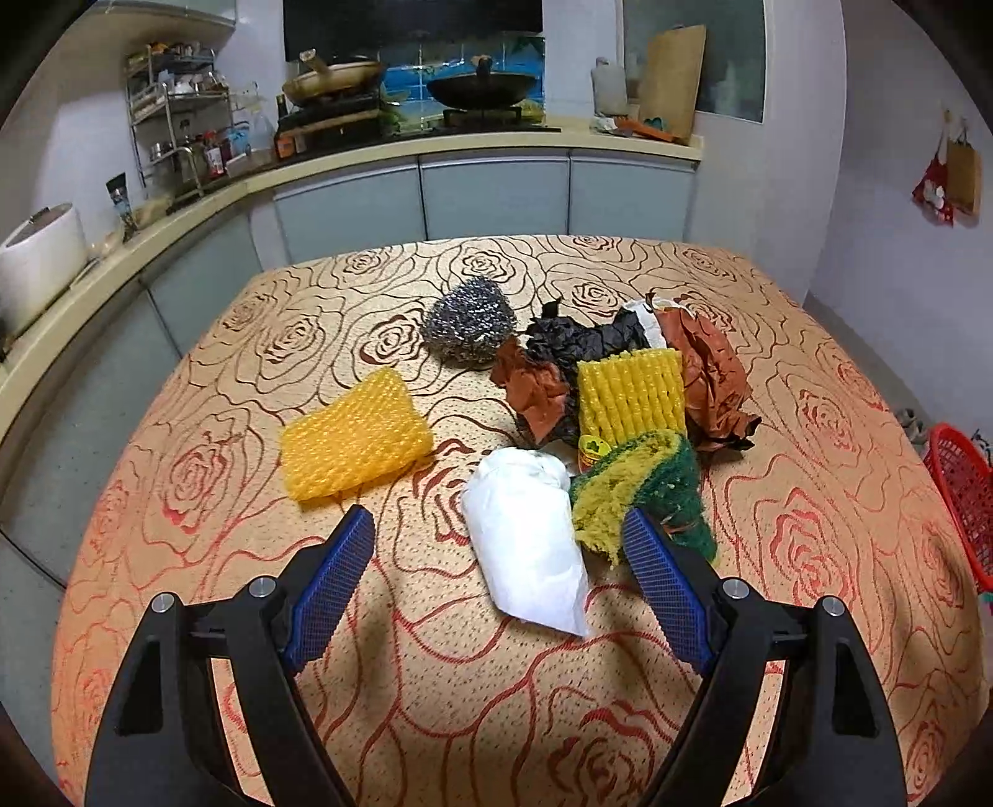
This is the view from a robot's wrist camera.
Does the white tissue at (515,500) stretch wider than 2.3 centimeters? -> Yes
